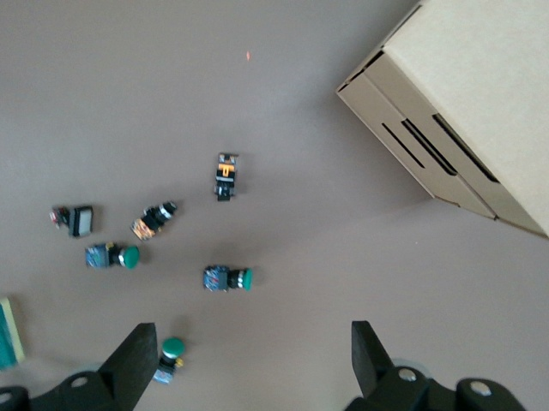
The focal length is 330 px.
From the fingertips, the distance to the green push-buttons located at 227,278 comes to 40.5 centimetres.
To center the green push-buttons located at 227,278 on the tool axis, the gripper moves 6.8 centimetres to the left and 10.6 centimetres down.
